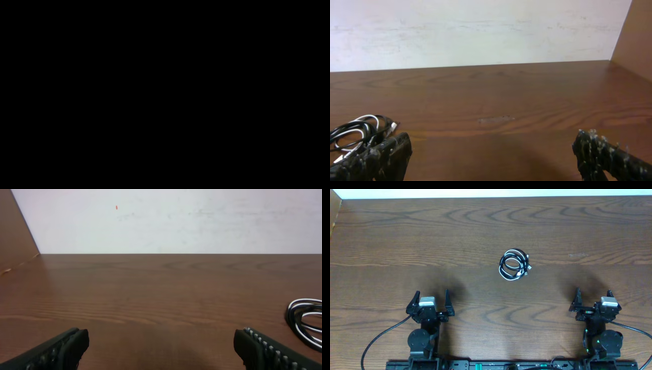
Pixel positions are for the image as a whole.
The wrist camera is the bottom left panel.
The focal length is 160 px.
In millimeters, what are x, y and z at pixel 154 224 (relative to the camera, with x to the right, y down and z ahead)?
(-28, -194, 567)

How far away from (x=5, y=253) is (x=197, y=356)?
661mm

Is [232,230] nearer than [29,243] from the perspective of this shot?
Yes

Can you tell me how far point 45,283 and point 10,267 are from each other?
0.20 metres

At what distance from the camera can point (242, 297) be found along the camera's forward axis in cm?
38.2

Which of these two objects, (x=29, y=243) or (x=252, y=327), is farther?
(x=29, y=243)

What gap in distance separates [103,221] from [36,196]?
234 millimetres

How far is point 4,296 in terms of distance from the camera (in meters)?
0.41

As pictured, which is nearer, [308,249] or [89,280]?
[89,280]

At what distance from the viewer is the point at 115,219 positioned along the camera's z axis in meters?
0.57

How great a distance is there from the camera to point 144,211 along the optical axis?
0.55m

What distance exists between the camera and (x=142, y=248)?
0.61 metres

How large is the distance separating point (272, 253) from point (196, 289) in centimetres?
37.8

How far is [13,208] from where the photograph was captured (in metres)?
0.55

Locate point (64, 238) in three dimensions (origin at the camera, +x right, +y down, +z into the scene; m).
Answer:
(-0.372, -0.157, 0.618)

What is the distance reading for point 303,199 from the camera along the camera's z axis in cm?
49.7

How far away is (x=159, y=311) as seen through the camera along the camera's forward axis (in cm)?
35.1
